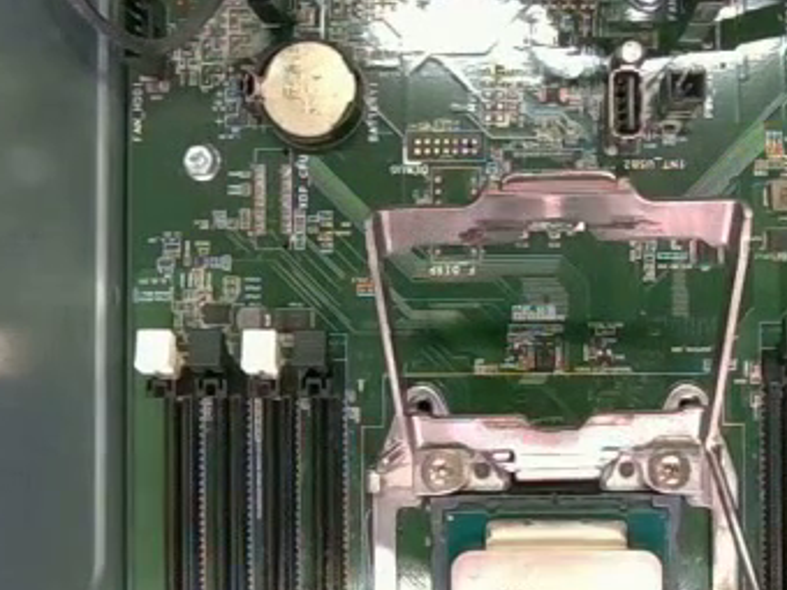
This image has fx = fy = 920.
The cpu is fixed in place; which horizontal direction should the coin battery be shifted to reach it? right
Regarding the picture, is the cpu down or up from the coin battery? down
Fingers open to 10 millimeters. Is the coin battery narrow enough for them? No
